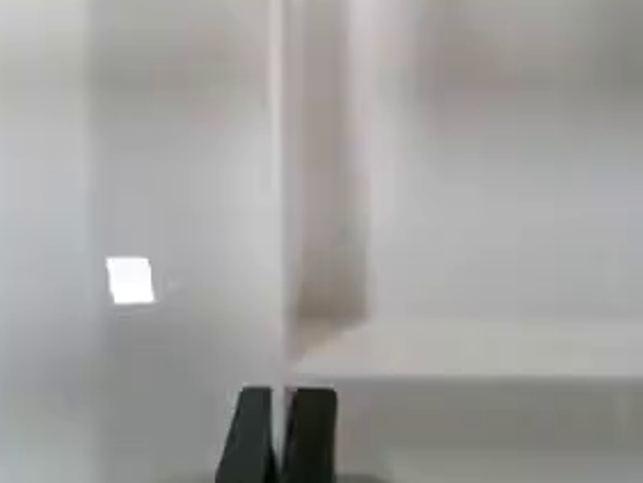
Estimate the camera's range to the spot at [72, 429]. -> The spot at [72, 429] sits about 17.4 centimeters away.
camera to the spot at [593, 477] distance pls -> Roughly 17.5 centimeters.
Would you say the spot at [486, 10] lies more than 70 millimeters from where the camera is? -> yes
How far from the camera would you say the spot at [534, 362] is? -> It's about 17.0 centimeters away.
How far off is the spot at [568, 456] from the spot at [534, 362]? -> roughly 2.0 centimeters
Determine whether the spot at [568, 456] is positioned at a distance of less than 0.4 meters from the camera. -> yes
